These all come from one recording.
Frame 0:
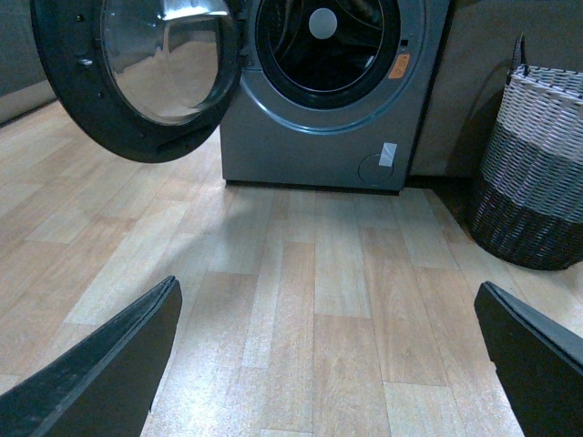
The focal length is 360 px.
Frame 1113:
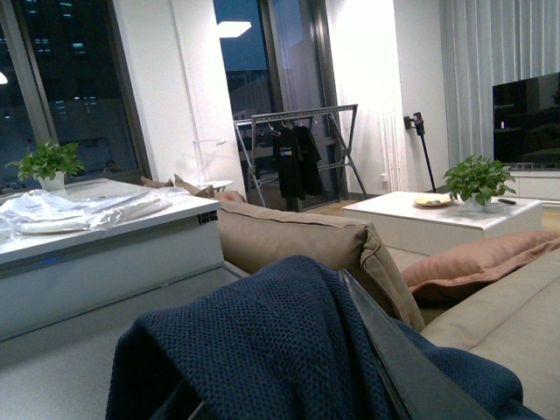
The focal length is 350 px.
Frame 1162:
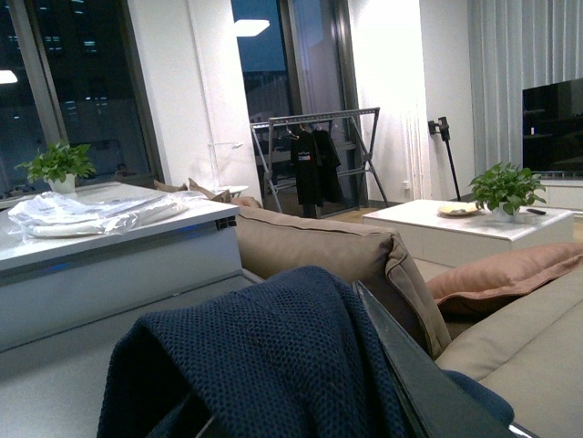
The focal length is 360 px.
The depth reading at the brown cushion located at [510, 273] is 88 cm.
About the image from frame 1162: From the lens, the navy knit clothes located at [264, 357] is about 7 cm away.
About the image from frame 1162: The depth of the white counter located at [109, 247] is 58 cm.
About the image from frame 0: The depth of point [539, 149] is 84 cm.
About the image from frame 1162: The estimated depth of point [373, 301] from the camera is 9 cm.
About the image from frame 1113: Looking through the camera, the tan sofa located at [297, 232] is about 76 cm away.
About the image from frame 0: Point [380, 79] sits 100 cm from the camera.
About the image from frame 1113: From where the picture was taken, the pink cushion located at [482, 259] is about 90 cm away.
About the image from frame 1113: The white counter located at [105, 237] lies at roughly 57 cm from the camera.
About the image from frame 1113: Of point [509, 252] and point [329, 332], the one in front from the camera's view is point [329, 332].
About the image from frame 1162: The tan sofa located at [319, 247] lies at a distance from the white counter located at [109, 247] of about 38 cm.
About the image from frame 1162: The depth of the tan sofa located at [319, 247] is 74 cm.
